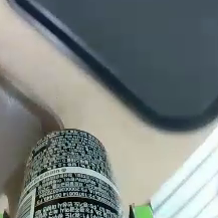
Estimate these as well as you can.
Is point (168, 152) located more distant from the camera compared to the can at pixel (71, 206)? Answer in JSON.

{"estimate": true}

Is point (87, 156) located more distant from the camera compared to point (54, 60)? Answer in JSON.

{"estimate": false}

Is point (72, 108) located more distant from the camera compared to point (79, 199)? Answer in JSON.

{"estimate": true}

